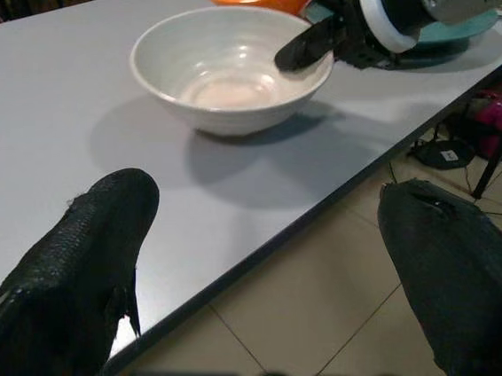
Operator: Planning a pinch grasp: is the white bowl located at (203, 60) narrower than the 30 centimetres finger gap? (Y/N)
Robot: Y.
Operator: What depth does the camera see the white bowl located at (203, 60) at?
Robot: 35.7 centimetres.
